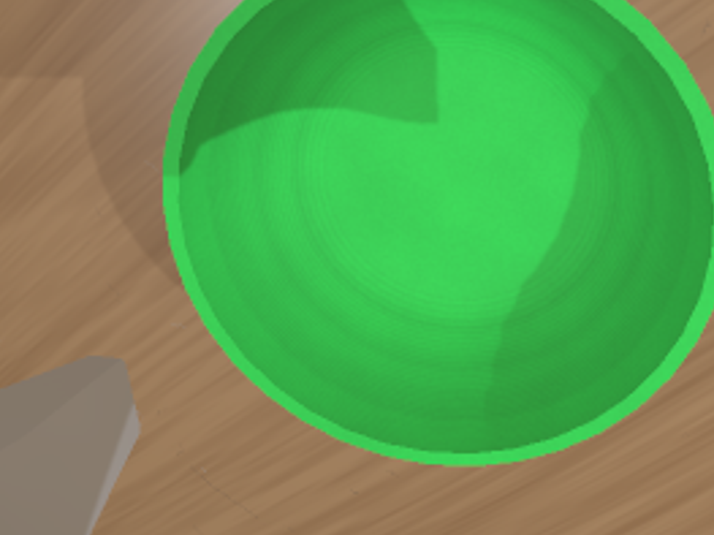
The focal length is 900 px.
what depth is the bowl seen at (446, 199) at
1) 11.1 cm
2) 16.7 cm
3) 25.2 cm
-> 2)
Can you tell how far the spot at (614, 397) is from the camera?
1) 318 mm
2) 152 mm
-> 2)
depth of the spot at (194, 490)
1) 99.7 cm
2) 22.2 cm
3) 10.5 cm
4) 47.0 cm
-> 2)
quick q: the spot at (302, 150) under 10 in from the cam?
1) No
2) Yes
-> 2)
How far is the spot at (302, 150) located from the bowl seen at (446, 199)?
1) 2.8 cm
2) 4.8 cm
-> 1)
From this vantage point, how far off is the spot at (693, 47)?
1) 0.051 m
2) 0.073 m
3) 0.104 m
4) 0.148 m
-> 4)
